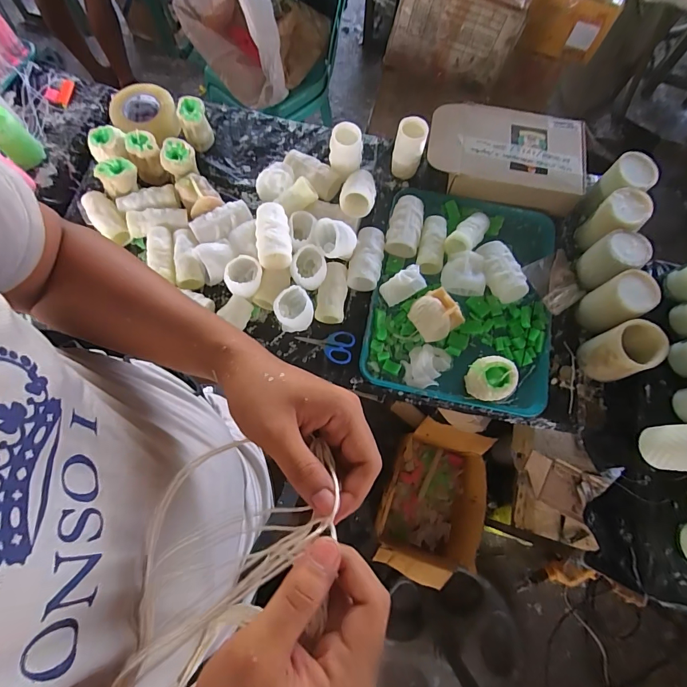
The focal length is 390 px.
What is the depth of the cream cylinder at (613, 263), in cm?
73.7
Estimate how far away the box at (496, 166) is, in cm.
82.8
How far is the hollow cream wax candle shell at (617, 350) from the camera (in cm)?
68.4
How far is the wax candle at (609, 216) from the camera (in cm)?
76.6
